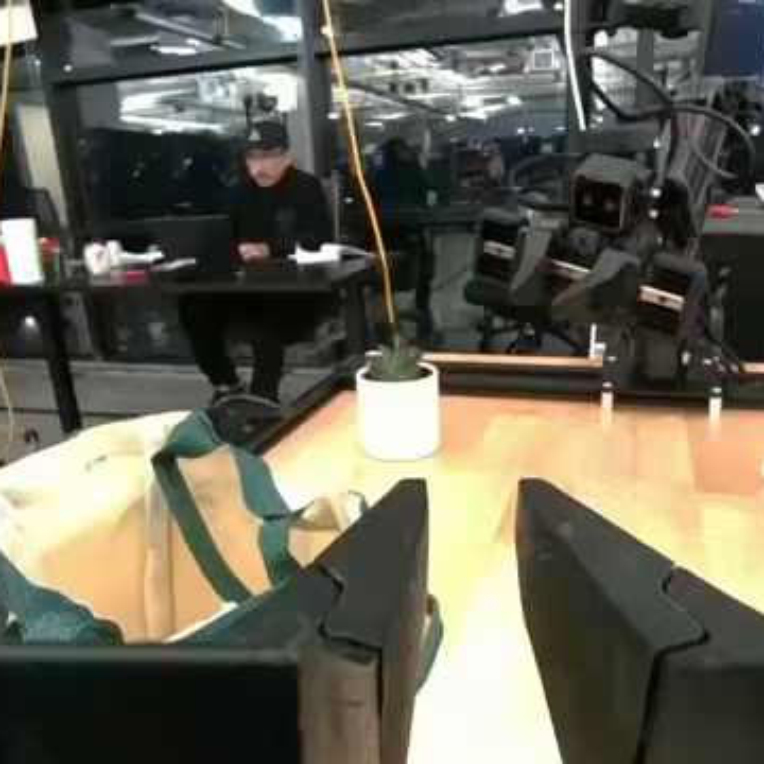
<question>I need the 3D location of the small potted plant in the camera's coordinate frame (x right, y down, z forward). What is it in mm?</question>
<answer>[-9, -7, 626]</answer>
